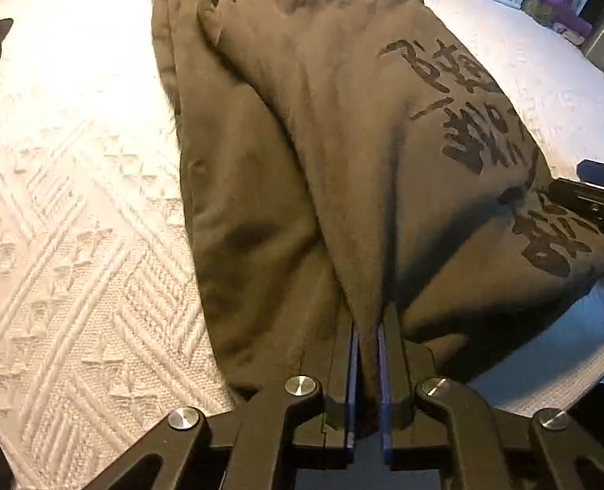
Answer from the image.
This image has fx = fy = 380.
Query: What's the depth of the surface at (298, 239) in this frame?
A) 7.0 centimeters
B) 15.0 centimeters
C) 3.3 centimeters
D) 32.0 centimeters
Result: B
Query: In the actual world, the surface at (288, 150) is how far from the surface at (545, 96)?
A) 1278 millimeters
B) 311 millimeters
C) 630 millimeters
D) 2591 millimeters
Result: B
